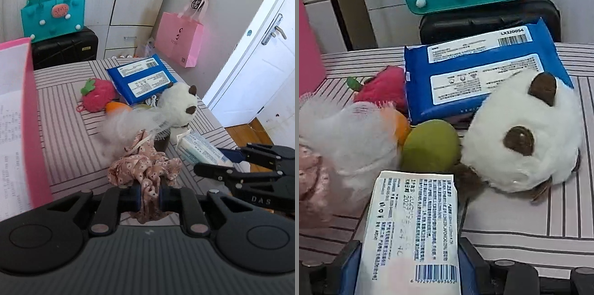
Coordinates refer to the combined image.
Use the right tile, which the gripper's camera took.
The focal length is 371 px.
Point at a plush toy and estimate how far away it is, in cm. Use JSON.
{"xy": [526, 139], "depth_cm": 18.9}
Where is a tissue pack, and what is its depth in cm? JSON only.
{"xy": [410, 243], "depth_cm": 13.4}
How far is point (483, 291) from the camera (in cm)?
9.6
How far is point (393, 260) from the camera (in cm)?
12.8
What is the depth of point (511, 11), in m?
0.80
